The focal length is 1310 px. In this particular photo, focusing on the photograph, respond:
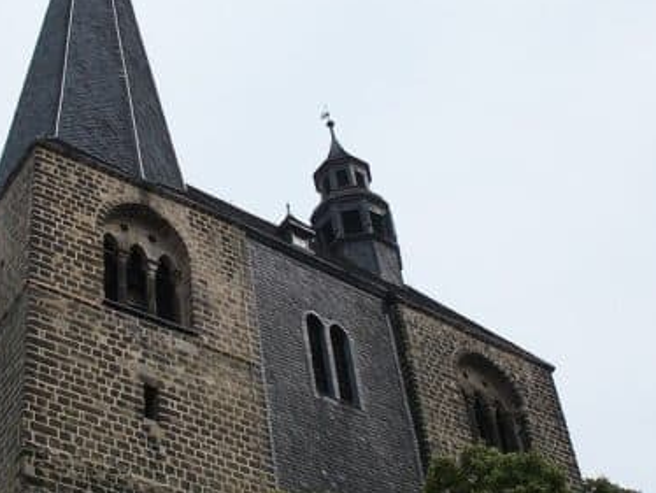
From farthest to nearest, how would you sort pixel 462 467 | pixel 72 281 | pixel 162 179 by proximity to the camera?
pixel 162 179, pixel 72 281, pixel 462 467

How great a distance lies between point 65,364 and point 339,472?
554cm

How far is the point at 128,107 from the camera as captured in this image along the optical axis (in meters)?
25.9

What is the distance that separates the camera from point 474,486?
16.7m

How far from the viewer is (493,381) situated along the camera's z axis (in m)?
28.3

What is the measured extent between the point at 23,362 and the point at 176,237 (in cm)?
503

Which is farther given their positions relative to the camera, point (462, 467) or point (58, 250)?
point (58, 250)

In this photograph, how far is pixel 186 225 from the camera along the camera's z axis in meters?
23.5

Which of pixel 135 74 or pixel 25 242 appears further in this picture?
pixel 135 74

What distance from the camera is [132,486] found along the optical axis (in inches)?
740

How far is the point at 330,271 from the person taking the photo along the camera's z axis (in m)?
26.4

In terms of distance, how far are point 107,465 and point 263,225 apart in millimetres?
12915

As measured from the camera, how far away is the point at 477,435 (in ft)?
87.6

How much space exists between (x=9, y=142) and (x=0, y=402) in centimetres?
851

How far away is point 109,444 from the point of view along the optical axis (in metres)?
19.0

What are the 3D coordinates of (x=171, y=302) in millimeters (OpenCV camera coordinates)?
(-2716, 973, 22555)

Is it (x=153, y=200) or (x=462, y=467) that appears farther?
(x=153, y=200)

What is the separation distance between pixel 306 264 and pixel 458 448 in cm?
460

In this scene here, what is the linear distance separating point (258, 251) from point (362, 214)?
7.96 metres

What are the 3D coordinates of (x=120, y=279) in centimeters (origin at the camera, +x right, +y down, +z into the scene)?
(-348, 56, 2179)

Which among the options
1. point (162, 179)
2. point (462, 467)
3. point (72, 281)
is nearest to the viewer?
point (462, 467)

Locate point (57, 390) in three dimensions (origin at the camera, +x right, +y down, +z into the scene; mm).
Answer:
(-3942, 2097, 18909)

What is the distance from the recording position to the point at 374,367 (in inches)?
1000
